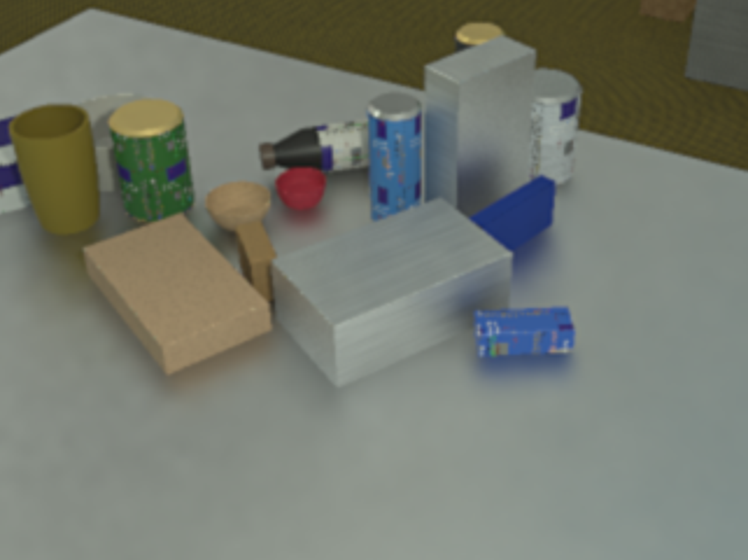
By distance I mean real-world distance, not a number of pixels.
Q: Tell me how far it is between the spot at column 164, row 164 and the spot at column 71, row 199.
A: 99 millimetres
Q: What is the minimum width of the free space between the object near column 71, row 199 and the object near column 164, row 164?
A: 18 millimetres
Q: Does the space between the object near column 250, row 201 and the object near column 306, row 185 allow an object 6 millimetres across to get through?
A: yes
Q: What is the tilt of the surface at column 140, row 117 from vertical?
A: 89°
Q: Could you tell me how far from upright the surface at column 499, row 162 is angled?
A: 0°
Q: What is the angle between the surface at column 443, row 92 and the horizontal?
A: 89°
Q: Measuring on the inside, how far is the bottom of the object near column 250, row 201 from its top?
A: 24 millimetres
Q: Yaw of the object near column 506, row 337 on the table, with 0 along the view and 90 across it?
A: 89°
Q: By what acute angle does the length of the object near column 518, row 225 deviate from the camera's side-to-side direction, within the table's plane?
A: 44°
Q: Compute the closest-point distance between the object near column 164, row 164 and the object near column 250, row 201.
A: 22 millimetres
